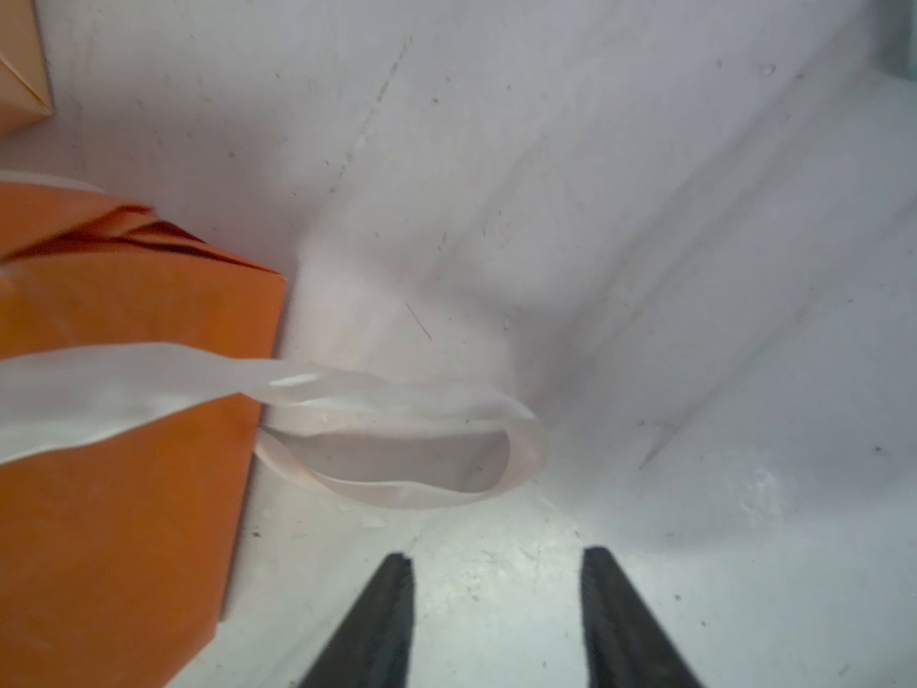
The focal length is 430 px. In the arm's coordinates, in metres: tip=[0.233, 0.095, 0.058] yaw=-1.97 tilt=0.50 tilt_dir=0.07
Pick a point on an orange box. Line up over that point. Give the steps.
Orange box: at (61, 560)
Going straight down, the gripper lands at: (530, 494)
Gap right in the picture ≈ -0.103 m
Gap up in the picture ≈ -0.002 m
Picture right, in the arm's axes = (cos(yaw), sin(yaw)) = (cos(-1.97), sin(-1.97)) = (-0.389, -0.921)
Picture up, in the arm's axes = (-sin(yaw), cos(yaw)) = (0.921, -0.389)
Move = gap right * picture right + gap up * picture up = -0.103 * (-0.389, -0.921) + (-0.002) * (0.921, -0.389) = (0.038, 0.096) m
New position = tip + move = (0.233, 0.095) + (0.038, 0.096) = (0.271, 0.191) m
Length of the move = sqrt(0.038^2 + 0.096^2) = 0.103 m
Lined up already (within 0.02 m)? 0.103 >= 0.02, so no
